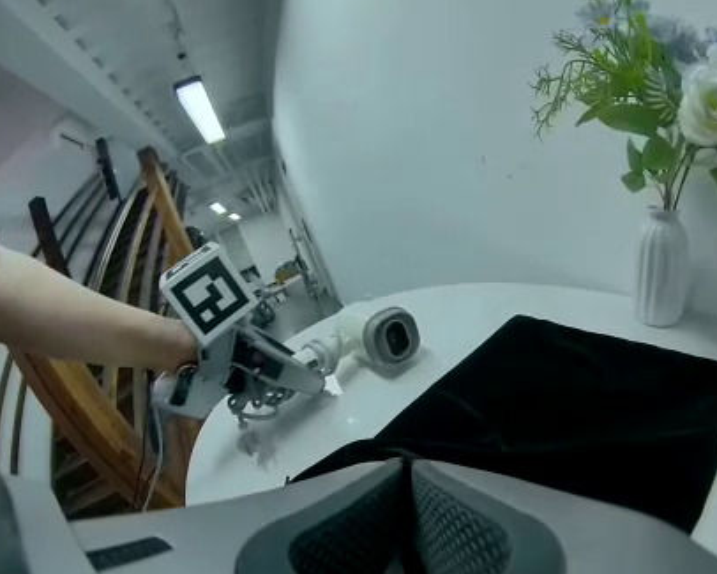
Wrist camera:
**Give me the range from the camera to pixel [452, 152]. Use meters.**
about 0.509m

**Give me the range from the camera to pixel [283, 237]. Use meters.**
about 4.391m

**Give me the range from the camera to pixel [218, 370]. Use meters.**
about 0.241m

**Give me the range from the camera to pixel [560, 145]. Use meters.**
about 0.286m

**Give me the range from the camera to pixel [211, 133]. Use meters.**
about 2.528m

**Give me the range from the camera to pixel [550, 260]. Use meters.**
about 0.366m

